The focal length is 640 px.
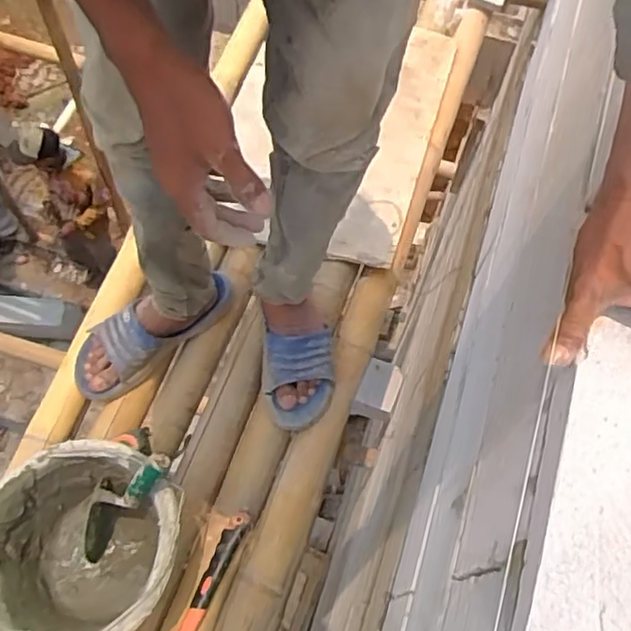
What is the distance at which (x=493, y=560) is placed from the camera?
0.512m

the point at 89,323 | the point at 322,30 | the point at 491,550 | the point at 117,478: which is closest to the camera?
the point at 491,550

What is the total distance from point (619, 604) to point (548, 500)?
71mm

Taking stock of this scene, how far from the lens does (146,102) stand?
44.6 cm

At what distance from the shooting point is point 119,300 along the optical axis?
107.9 centimetres

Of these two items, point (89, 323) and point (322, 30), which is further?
point (89, 323)

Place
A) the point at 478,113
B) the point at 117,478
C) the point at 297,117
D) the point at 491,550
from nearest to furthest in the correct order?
the point at 491,550 < the point at 297,117 < the point at 117,478 < the point at 478,113

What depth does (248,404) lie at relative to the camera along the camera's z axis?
102.8 cm

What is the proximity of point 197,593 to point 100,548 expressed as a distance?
0.481 ft

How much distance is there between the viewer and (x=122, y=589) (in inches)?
33.13

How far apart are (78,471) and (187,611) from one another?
241mm

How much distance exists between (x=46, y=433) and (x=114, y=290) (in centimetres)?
25.7

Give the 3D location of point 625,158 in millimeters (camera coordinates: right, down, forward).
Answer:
(207, -105, 436)

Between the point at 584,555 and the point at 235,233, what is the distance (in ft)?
1.131

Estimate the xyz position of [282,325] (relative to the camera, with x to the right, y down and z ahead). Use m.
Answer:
(-0.053, 0.015, 1.016)

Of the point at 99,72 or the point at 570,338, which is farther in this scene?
the point at 99,72

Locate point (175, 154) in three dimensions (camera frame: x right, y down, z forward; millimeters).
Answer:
(-98, -113, 452)

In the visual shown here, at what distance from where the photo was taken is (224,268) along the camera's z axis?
1.156 m

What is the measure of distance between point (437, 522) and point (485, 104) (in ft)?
6.377

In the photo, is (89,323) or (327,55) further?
(89,323)

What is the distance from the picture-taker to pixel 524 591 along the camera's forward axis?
1.327ft

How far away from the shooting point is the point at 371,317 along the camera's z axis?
3.580 feet

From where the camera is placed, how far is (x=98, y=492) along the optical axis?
80.8 cm
